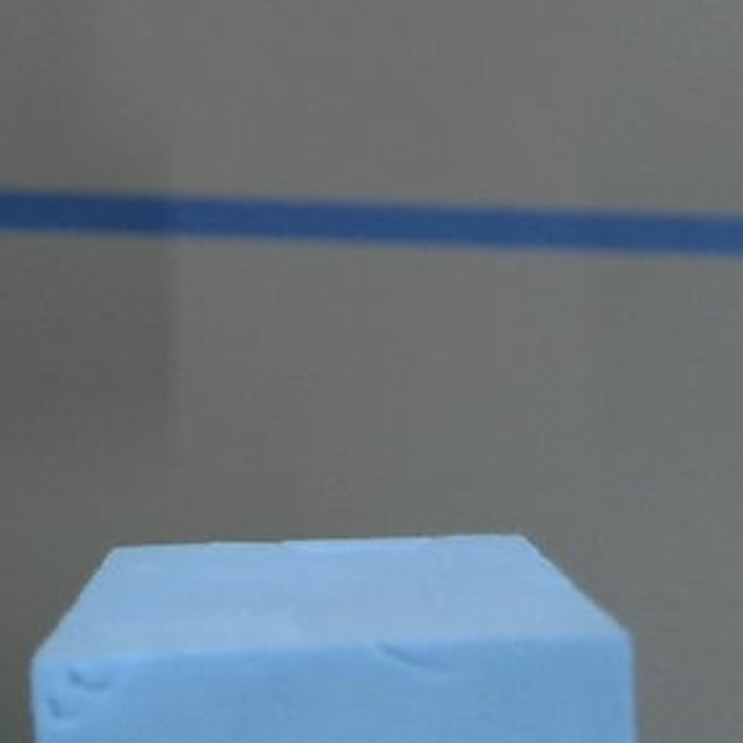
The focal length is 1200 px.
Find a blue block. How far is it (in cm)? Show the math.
Position in the image: (363, 679)
Edges: (32, 679), (630, 679)
Size in pixels = 630 - 32 = 598 px
Actual size ≈ 6.7 cm
Depth = focal length × actual size / size in pixels = 1200 × 6.7 / 598 = 13.4 cm
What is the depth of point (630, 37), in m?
0.29
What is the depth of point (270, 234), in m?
0.29
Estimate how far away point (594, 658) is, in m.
0.14
